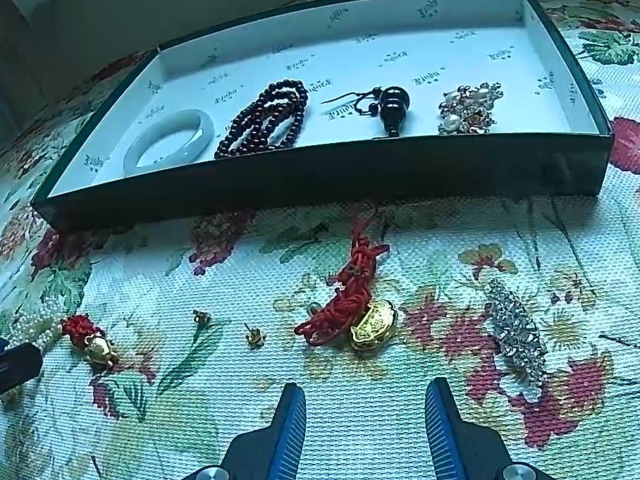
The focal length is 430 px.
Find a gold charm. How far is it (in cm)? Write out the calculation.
Position in the image: (370, 333)
Endpoints: (356, 348), (391, 304)
Size in pixels = sqrt((391 - 356)^2 + (348 - 304)^2) = 56 px
True size: about 2.1 cm
Distance from the camera = focal length * true size / size in pixels = 430 * 2.1 / 56 = 16.1 cm
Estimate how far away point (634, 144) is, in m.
0.192
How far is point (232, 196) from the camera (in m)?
0.204
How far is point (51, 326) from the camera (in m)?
0.193
